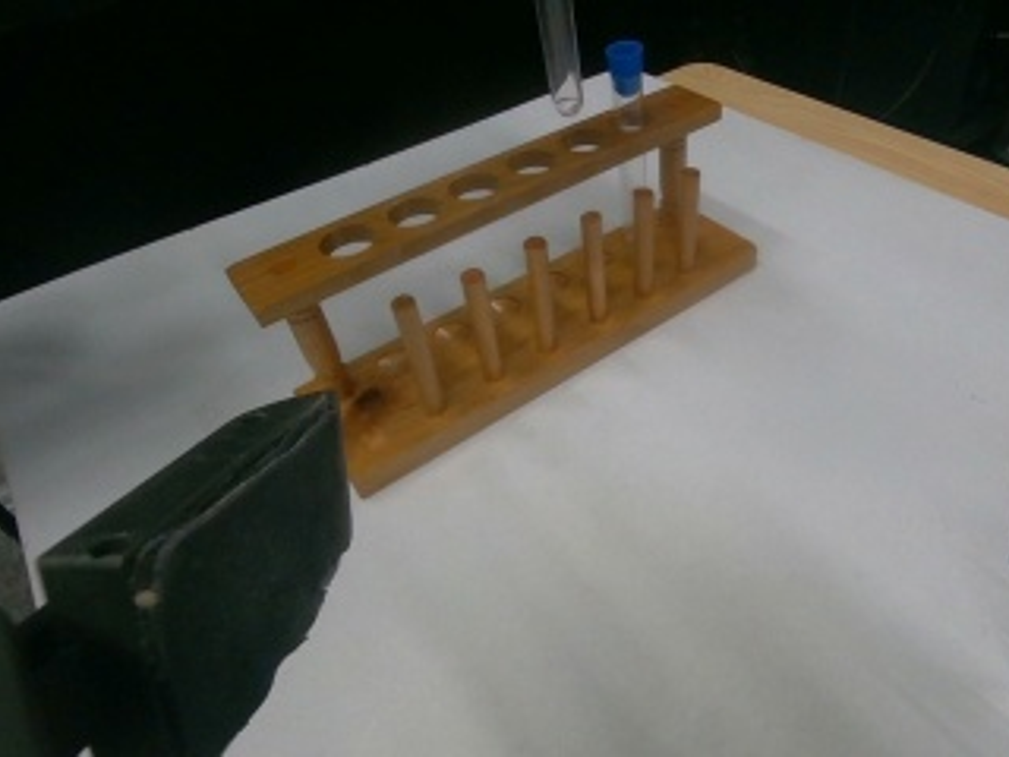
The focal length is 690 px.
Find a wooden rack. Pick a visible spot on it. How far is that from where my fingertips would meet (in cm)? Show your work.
Where the fingertips would meet: pixel (664, 417), depth ≈ 11.2 cm
Wooden rack: pixel (471, 364), depth ≈ 32.0 cm
Forward = object depth − fingertip depth = 32.0 − 11.2 = 20.8 cm
Right of the fingertips ≈ -7.4 cm
Down from the fingertips ≈ -1.3 cm
Total distance = √(forward² + right² + down²) = √(20.8² + (-7.4)² + (-1.3)²) = 22.1 cm
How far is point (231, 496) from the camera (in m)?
0.06
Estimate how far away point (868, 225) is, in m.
0.41
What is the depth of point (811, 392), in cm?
31.7
